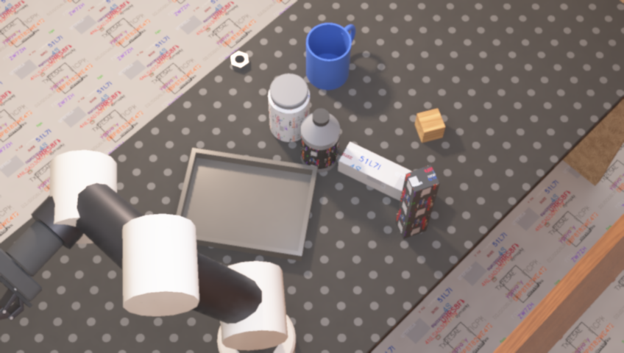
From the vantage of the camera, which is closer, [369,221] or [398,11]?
[369,221]

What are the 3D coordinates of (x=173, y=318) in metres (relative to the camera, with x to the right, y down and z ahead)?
(-0.240, 0.246, 1.764)

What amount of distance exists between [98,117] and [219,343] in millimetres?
1141

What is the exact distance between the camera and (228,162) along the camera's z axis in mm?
1894

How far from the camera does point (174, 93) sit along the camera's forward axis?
8.918 ft

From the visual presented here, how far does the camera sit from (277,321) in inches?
59.84

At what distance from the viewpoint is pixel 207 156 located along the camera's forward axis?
6.184 feet

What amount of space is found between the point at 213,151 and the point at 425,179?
1.408 feet

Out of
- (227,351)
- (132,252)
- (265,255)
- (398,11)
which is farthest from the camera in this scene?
(398,11)

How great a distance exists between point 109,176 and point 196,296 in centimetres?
28.0

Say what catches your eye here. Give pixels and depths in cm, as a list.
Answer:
- block [430,125]: 189.0 cm

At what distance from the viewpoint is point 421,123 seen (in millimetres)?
1892

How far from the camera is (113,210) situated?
4.691ft

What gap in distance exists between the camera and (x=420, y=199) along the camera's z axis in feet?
5.553

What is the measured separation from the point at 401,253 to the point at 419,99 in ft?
1.056

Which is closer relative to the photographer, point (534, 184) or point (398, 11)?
point (534, 184)

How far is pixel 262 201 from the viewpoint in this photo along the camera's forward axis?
186.0 cm

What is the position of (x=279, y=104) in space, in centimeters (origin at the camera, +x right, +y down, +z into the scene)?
(-5.7, -12.8, 180.0)
